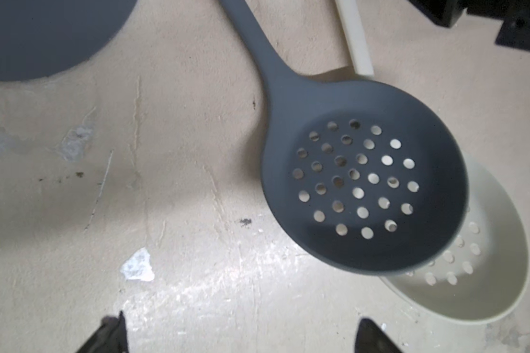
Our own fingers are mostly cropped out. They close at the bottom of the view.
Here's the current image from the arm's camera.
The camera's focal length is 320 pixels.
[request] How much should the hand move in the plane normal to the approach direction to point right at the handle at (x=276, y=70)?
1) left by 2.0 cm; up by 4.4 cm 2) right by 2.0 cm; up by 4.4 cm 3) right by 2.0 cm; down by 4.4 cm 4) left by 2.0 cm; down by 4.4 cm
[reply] 2
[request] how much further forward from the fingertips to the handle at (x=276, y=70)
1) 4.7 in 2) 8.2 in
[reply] 1
